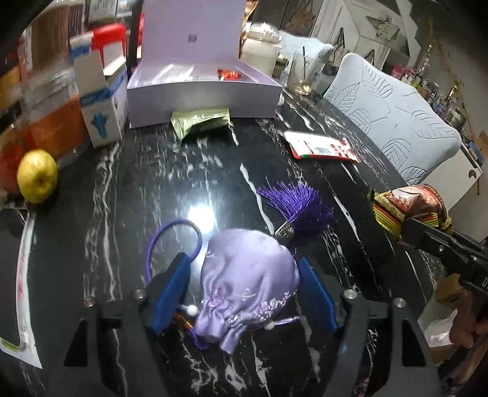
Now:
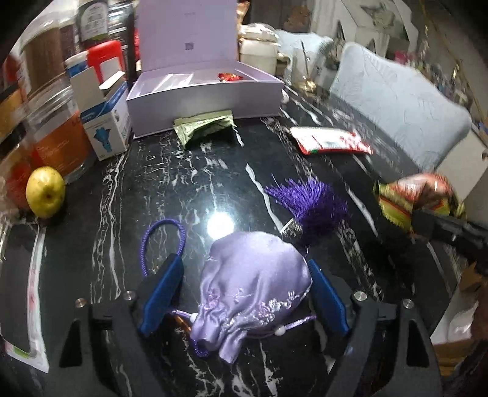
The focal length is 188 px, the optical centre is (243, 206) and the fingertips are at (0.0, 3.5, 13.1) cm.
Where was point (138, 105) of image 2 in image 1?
[138, 94]
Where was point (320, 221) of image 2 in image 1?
[310, 225]
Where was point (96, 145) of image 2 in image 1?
[92, 131]
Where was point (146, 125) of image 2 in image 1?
[145, 115]
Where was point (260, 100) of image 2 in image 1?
[257, 101]
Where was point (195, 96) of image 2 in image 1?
[195, 91]
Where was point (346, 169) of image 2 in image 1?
[334, 176]
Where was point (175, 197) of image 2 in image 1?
[171, 190]
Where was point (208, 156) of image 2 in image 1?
[204, 153]
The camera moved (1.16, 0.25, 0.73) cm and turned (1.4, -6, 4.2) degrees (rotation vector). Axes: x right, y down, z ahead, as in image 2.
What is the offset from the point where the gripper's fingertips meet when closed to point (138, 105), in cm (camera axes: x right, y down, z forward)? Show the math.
Same point in image 1: (138, 94)
Lens distortion: too large to triangulate
Depth by eye ~ 18.1 cm
Right of the camera ~ -12.9 cm
Down from the camera ~ -12.5 cm
Offset = (right, down, depth) - fingertips = (-12.9, -12.5, 18.1) - (0.0, 3.5, 13.1) = (-12.9, -16.0, 5.0) cm
If I closed now, would that point be between the fingertips? no
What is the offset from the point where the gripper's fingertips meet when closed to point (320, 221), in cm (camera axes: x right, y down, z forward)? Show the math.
Same point in image 1: (310, 225)
Lens distortion: too large to triangulate
Depth by eye ~ 14.0 cm
Right of the camera ~ 6.2 cm
Down from the camera ~ 1.2 cm
Offset = (right, down, depth) - fingertips = (6.2, 1.2, 14.0) - (0.0, 3.5, 13.1) = (6.2, -2.3, 0.9) cm
If I closed now, would that point be between the fingertips? no
